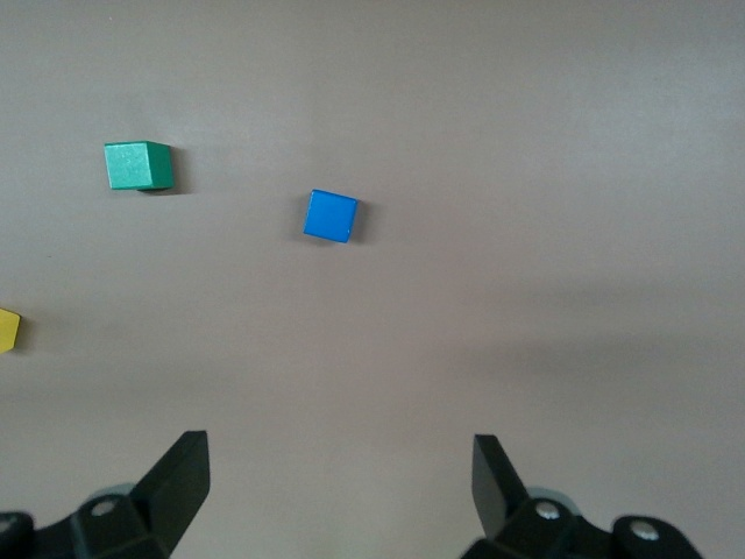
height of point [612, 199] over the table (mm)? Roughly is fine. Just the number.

0

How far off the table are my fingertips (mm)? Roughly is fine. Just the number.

390

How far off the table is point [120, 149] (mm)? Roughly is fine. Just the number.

46

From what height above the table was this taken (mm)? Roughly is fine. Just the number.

540

